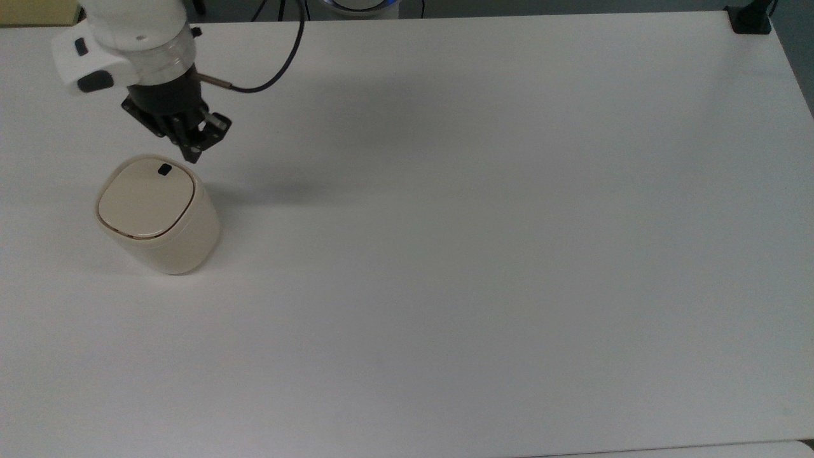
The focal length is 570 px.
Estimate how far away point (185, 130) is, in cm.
66.4
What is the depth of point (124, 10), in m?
0.479
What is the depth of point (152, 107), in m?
0.598
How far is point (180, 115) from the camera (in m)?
0.642
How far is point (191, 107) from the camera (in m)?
0.622
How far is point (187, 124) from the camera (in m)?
0.657
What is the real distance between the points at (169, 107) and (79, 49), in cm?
9.7
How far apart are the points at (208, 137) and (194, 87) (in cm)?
6.8
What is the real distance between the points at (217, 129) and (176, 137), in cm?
7.0
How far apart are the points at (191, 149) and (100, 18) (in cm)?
23.9
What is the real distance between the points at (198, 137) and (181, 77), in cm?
12.0
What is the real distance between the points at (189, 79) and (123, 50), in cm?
8.4
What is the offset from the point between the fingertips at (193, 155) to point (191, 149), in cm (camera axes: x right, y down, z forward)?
0.8, -0.4, -2.6
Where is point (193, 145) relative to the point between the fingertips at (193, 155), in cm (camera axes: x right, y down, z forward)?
1.4, -0.7, -3.7
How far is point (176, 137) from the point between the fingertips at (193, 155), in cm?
5.4
